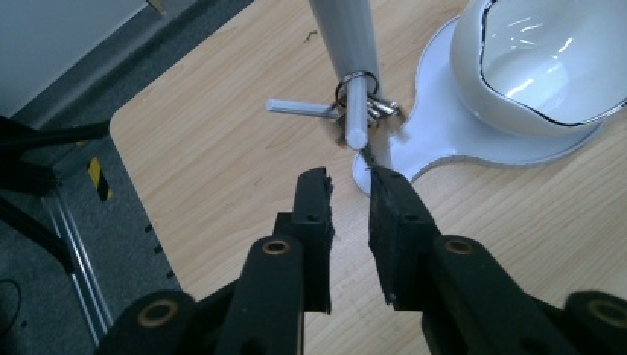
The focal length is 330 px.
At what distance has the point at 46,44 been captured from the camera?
1127mm

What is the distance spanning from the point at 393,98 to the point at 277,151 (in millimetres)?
134

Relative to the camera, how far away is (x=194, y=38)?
122.2 centimetres

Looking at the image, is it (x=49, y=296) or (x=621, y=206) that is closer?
(x=621, y=206)

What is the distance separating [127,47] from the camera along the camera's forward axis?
128.5 cm

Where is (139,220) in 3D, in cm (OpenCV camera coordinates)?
(-59.6, 14.6, 112.8)

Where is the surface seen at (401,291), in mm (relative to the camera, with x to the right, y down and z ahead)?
(22, 28, 82)

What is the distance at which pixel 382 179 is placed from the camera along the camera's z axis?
0.10 meters

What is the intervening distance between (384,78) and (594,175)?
206 mm

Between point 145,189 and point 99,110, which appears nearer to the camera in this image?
point 145,189

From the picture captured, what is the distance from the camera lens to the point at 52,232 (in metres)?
1.15

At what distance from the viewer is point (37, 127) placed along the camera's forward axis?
1.31 metres

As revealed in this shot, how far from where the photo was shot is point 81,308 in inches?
43.61

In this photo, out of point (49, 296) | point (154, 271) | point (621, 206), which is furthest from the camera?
point (49, 296)

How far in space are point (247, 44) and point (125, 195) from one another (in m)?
0.99

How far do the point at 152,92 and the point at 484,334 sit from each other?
18.32 inches

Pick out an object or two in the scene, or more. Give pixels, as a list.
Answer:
- keys [382,107]

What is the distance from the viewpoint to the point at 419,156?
0.31m
